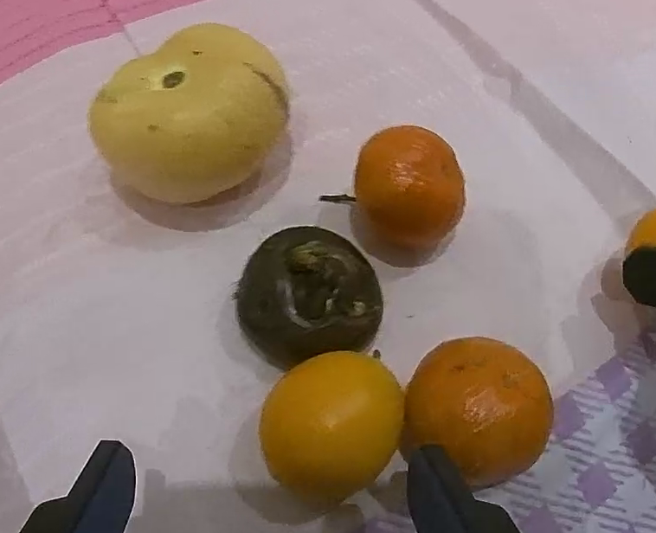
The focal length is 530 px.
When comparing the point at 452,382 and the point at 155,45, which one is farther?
the point at 155,45

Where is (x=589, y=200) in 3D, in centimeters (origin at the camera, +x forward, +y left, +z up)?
(19.8, -10.7, 2.8)

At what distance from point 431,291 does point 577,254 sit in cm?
6.2

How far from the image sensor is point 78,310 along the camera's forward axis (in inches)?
6.55

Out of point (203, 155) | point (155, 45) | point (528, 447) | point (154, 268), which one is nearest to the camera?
point (528, 447)

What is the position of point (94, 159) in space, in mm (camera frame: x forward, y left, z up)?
(196, 92, 44)

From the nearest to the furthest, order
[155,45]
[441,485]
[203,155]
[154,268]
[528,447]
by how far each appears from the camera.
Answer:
[441,485] < [528,447] < [203,155] < [154,268] < [155,45]

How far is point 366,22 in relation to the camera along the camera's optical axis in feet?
0.792

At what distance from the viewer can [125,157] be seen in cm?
14.9

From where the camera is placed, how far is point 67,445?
14.5 centimetres

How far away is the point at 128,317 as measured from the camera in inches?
6.53

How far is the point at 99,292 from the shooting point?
0.170m

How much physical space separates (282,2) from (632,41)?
20.1cm

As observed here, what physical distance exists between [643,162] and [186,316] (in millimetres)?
203

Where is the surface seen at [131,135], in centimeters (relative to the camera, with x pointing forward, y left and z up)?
(14.7, 5.7, 4.0)

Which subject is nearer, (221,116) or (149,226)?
(221,116)

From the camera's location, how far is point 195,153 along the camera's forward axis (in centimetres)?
14.8

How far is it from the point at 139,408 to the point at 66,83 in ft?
0.524

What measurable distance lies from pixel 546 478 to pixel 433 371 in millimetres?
58

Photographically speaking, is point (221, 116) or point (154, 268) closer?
point (221, 116)

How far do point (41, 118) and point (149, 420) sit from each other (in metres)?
0.148

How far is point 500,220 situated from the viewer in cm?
19.1

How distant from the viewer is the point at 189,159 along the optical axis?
148 millimetres
